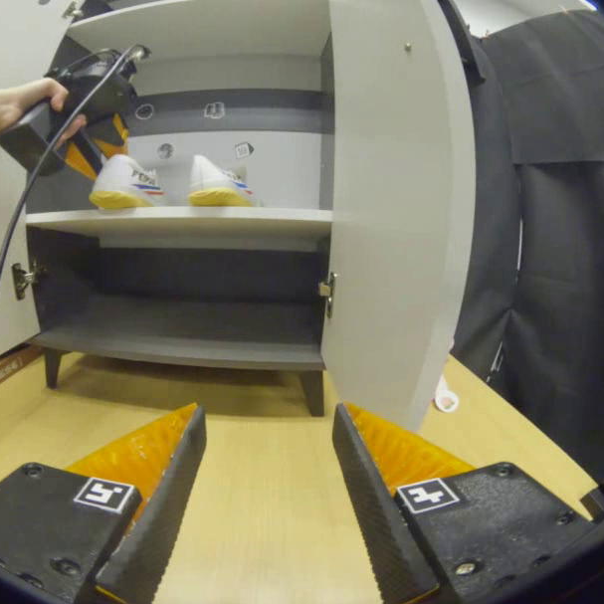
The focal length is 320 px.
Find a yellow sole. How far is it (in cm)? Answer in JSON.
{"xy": [212, 197], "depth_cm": 36.8}
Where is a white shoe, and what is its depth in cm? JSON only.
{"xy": [124, 190], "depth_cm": 36.1}
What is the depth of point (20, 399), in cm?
39.6
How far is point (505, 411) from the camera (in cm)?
42.9
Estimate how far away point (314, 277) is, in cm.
65.4
